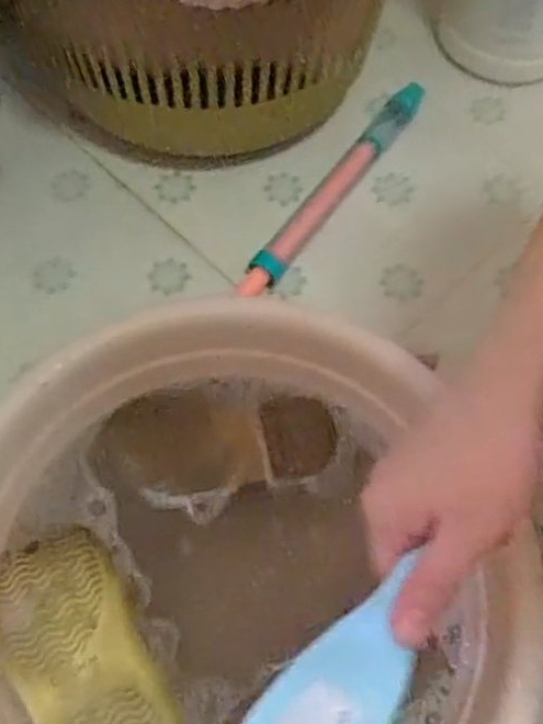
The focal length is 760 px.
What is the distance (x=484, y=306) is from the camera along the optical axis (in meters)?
0.68

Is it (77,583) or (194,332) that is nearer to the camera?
(77,583)

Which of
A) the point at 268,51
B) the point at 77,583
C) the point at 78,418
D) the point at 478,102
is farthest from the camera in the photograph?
the point at 478,102

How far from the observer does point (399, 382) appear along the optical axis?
1.757 ft

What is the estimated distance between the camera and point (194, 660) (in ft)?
1.56

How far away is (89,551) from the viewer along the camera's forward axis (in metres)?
0.48

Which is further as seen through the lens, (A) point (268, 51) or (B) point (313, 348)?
(A) point (268, 51)

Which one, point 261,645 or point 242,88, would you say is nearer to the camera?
point 261,645

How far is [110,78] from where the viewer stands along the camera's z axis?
644 mm

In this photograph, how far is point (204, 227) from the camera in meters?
0.74

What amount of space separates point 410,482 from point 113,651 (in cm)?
21.5

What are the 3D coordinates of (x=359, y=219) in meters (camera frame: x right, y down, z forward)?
(0.082, -0.134, 0.722)

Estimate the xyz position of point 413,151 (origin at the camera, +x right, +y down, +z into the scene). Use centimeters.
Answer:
(13.9, -20.7, 75.6)

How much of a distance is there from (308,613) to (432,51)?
1.910 feet

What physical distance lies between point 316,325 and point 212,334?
72mm

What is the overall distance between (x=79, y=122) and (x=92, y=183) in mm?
59

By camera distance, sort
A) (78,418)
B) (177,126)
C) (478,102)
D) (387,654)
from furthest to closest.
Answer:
(478,102) → (177,126) → (78,418) → (387,654)

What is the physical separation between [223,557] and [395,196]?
40.3 cm

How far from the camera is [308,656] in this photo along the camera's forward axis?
0.35 meters

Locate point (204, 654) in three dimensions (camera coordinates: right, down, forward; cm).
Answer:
(-4.2, 18.2, 47.8)

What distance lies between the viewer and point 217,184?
74.4 cm

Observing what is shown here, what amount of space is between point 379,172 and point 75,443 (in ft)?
1.33

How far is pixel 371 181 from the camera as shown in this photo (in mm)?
742
